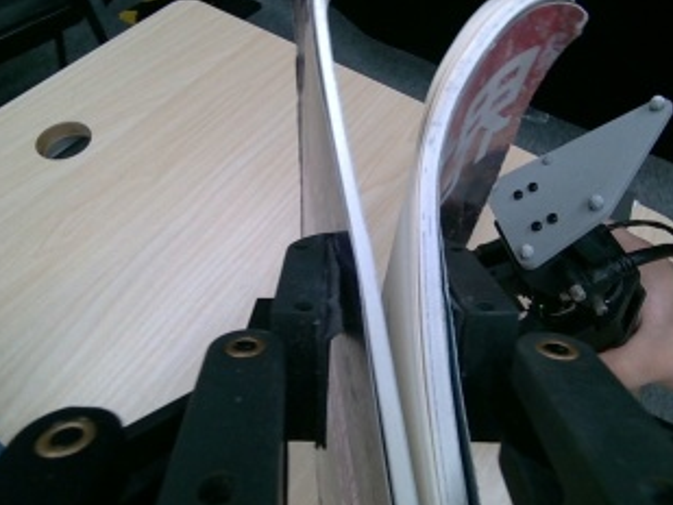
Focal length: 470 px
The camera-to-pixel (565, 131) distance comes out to 137.7 centimetres.
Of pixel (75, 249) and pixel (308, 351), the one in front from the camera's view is pixel (308, 351).
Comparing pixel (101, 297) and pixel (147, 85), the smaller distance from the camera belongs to pixel (101, 297).
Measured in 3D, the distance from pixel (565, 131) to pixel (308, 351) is 150.9 centimetres.
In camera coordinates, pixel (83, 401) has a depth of 31.4 centimetres.
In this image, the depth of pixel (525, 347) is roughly 7.4 centimetres.
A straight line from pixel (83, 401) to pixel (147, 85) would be 32.4 centimetres long.
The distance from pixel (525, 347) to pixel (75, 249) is 38.8 centimetres.
